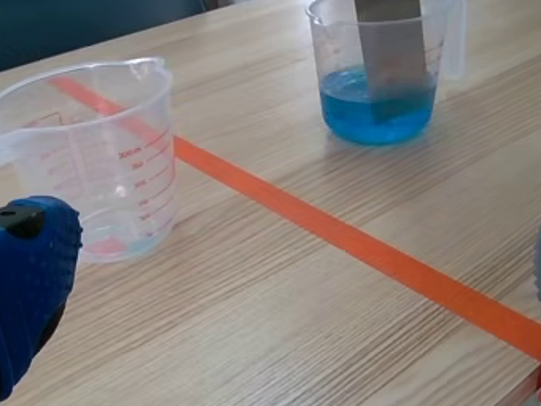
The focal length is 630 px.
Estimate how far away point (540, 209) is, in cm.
34.5
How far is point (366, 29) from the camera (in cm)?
37.2
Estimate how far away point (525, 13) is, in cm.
65.8
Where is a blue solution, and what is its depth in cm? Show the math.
Location: (390, 117)
Endpoints: (321, 100), (430, 115)
Span in the image = √((430 - 321)² + (115 - 100)²) = 110 px
Physical span ≈ 7.4 cm
Distance = focal length × physical span / span in the image = 630 × 7.4 / 110 = 42.4 cm
